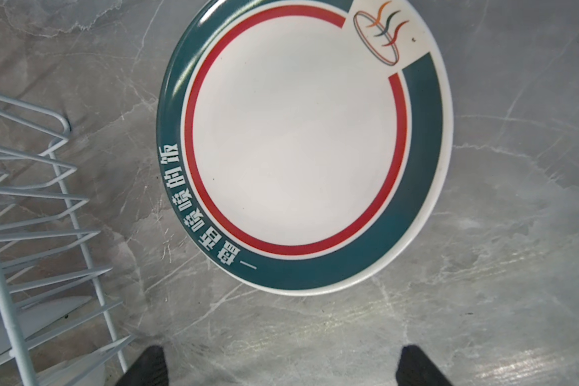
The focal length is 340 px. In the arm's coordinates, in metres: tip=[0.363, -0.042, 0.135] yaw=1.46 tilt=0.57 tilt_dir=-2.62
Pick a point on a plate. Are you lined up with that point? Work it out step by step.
Plate: at (304, 118)
Spot straight below the gripper: (347, 264)
Error right in the image ≈ -0.029 m
Error up in the image ≈ 0.078 m
Image right, in the arm's axes = (cos(yaw), sin(yaw)) = (cos(1.46), sin(1.46)) = (0.111, 0.994)
Image up, in the arm's axes = (-sin(yaw), cos(yaw)) = (-0.994, 0.111)
Move = error right × image right + error up × image up = -0.029 × (0.111, 0.994) + 0.078 × (-0.994, 0.111) = (-0.081, -0.020) m
New position = tip + move = (0.363, -0.042) + (-0.081, -0.020) = (0.282, -0.062) m
Distance to move = √((-0.081)² + (-0.020)²) = 0.083 m
Lined up (within 0.02 m)? 0.083 ≥ 0.02, so no
